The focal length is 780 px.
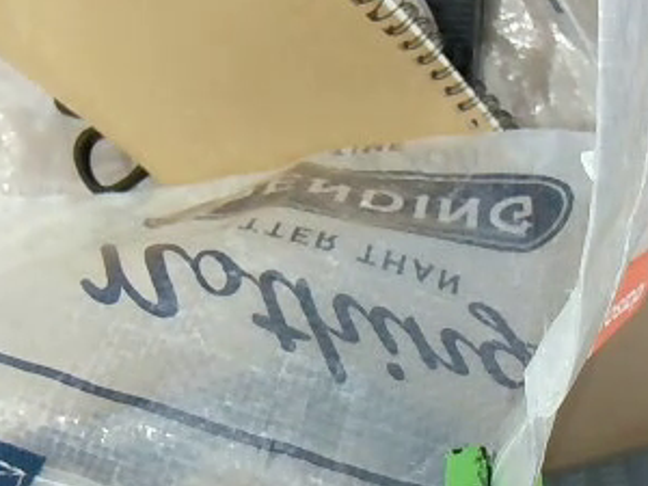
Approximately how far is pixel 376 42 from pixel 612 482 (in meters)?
0.213

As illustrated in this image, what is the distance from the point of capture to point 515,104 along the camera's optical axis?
0.341 m

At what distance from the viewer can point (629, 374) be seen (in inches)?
13.79

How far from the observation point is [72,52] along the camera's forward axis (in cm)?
28.8

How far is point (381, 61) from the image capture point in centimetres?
27.2

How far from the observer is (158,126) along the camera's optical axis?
315 millimetres

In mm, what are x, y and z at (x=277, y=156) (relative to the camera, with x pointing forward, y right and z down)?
(318, -19, -35)

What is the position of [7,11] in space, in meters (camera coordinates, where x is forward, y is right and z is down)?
(0.276, -0.122, -0.089)

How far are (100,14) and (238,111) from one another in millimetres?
66

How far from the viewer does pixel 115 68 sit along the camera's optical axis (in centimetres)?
29.2

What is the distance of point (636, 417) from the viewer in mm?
350

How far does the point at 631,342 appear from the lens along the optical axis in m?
0.349

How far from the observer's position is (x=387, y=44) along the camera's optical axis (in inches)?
10.42

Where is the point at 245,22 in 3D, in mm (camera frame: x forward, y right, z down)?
(267, -28, -77)
